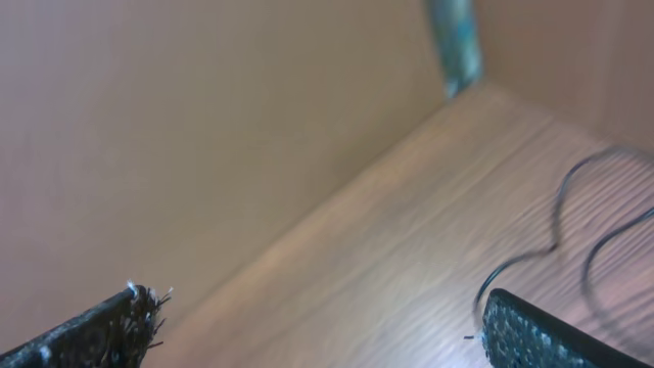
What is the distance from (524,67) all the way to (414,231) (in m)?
0.301

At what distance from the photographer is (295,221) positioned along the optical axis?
2.119 feet

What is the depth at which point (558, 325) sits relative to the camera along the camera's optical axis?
0.228 ft

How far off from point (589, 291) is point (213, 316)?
602 millimetres

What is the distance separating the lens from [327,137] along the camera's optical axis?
22.17 inches

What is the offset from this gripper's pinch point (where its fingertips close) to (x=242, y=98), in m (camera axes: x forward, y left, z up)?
(0.366, 0.113, 0.151)

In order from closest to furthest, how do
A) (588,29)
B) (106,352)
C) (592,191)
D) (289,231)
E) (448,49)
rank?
1. (106,352)
2. (588,29)
3. (592,191)
4. (448,49)
5. (289,231)

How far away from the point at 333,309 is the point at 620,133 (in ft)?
1.540

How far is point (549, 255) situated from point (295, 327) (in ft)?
1.271

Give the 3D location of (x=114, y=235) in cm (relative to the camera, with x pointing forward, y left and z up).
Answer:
(49.9, 31.8, -8.1)

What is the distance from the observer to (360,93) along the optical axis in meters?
0.540

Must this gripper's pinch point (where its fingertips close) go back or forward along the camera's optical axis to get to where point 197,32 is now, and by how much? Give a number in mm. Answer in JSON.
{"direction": "forward", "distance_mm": 292}

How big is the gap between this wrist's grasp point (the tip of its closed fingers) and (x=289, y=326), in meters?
0.505

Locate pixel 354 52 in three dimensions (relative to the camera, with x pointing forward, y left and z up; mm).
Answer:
(492, -44, 192)

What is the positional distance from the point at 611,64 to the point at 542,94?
0.133 meters

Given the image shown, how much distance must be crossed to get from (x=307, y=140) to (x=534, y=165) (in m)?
0.353

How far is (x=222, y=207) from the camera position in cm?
55.3

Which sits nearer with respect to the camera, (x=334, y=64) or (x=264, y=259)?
(x=334, y=64)

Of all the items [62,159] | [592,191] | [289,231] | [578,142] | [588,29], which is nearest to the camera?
[588,29]

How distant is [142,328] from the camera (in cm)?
8.5

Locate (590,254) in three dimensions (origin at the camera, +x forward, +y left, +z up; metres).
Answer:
(0.406, -0.329, -0.089)

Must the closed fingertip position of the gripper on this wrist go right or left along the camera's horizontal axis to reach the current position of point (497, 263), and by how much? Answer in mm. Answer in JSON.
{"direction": "right", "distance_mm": 237}

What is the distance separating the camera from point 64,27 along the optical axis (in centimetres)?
33.5

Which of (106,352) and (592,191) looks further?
(592,191)

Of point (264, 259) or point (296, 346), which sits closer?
point (296, 346)

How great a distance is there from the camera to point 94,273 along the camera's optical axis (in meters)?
0.521

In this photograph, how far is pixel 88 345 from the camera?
0.066 meters
